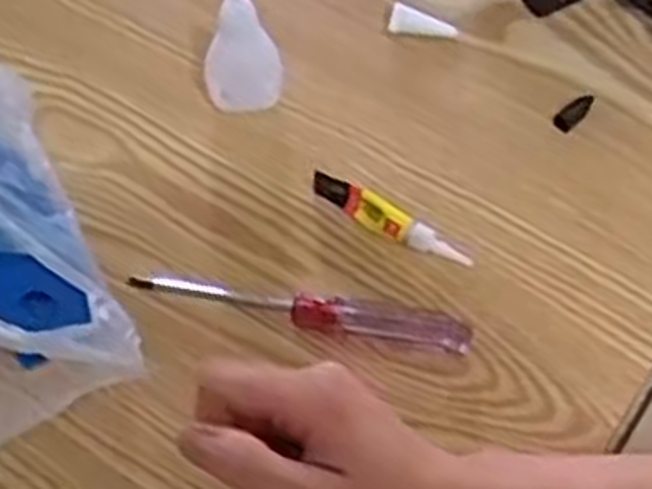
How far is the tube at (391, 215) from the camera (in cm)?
52.0
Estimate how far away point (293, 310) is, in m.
0.497
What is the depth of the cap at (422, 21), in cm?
57.1
